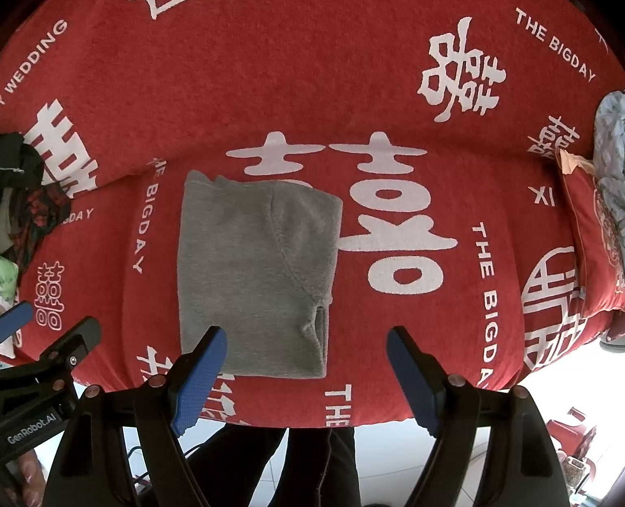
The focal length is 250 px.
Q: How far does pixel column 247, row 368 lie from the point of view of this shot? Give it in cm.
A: 30.0 centimetres.
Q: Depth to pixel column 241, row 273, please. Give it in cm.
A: 32.8 centimetres.
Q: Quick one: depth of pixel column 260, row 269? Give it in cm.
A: 33.0 centimetres.
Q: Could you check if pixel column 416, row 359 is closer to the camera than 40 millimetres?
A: No.
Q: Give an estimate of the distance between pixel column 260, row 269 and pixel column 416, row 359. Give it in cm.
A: 26.7 centimetres.
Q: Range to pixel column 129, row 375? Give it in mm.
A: 359 millimetres.
